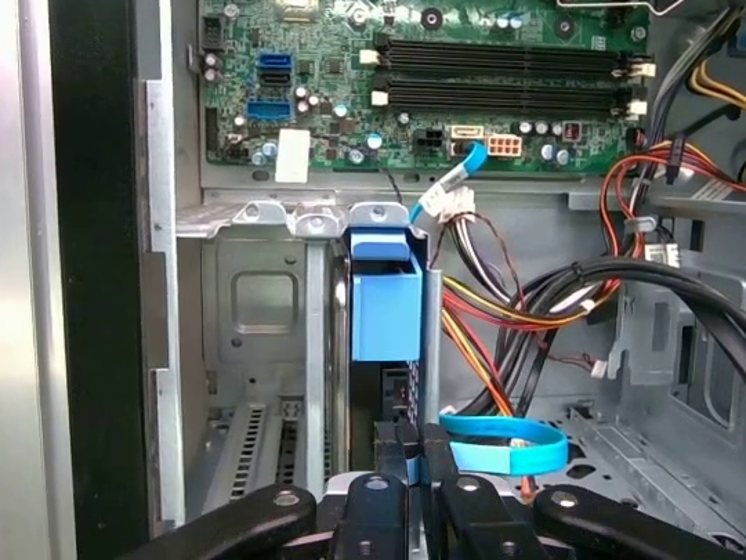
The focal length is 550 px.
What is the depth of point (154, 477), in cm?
15.0
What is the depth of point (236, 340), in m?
0.319
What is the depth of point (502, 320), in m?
0.261
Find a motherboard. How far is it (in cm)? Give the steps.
Pixel: (386, 26)
Edges: (201, 35), (647, 35)
Apparent span = 647 − 201 = 446 px
Physical span ≈ 24.5 cm
Distance = focal length × physical span ÷ apparent span = 550 × 24.5 ÷ 446 = 30.2 cm
